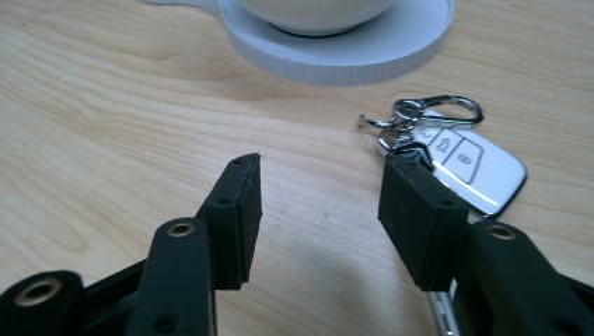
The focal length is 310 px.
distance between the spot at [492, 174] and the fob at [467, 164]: 1.2 cm.
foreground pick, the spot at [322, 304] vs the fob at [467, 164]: The spot at [322, 304].
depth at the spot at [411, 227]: 8.1 cm.
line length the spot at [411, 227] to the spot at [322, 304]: 5.9 cm.
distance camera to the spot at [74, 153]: 16.6 cm.
